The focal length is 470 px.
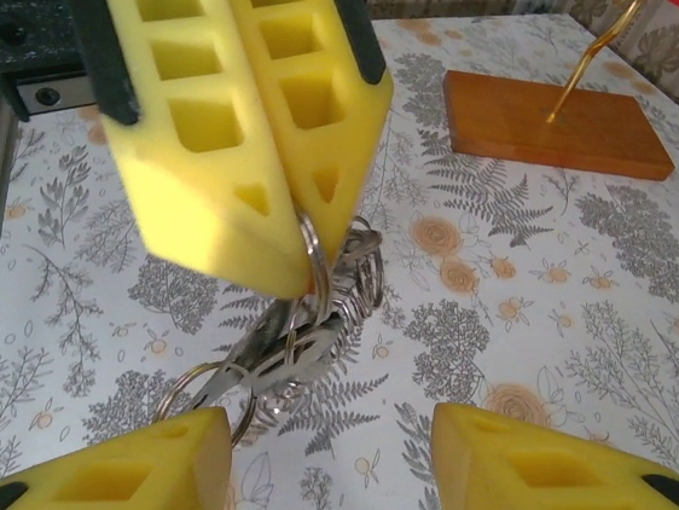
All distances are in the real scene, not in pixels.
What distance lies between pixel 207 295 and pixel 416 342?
0.479 ft

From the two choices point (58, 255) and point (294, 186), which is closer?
point (294, 186)

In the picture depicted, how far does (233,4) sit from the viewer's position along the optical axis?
8.1 centimetres

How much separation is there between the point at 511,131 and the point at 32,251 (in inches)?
16.65

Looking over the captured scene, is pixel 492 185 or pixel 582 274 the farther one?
pixel 492 185

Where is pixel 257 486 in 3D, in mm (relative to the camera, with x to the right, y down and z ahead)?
(-44, 125, 254)

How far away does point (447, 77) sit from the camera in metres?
0.51

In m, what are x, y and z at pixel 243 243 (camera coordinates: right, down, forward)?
(-0.015, -0.002, 0.075)

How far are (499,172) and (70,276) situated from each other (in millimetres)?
369

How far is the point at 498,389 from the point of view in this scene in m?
0.31

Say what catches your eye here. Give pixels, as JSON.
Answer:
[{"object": "keyring", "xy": [313, 261]}]

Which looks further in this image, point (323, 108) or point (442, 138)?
point (442, 138)

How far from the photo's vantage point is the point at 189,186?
7.0 cm

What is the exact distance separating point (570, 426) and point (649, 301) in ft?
0.45

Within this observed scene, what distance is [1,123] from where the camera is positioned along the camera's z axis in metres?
0.41

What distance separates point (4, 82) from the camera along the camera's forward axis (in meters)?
0.11

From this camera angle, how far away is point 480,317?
1.116 feet

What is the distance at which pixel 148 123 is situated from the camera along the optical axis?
71mm
